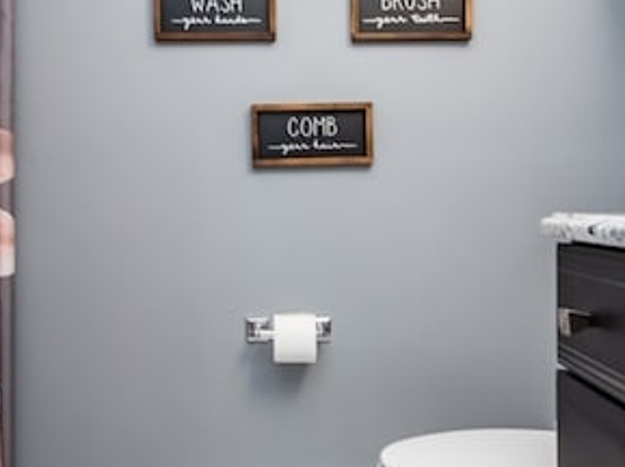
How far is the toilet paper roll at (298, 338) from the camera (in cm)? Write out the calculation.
Edge pixels: (295, 313), (295, 364)
Real size ≈ 12.5 cm
Apparent size = 364 - 313 = 51 px
Focal length ≈ 770 px
Depth = focal length × real size / apparent size = 770 × 12.5 / 51 = 188.7 cm
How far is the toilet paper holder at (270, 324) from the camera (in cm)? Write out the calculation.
Edge pixels: (244, 329), (332, 328)
Real size ≈ 22.0 cm
Apparent size = √((332 - 244)² + (329 - 328)²) = 88 px
Depth = focal length × real size / apparent size = 770 × 22.0 / 88 = 192.5 cm
